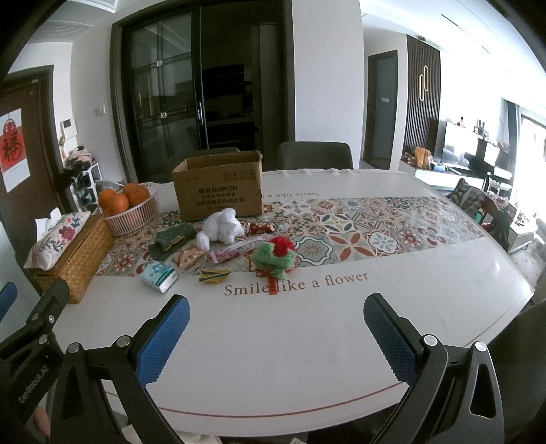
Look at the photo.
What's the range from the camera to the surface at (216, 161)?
60.3 centimeters

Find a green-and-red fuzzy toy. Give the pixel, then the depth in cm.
(276, 256), 35.9 centimeters

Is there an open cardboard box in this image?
yes

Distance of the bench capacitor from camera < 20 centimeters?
not in view

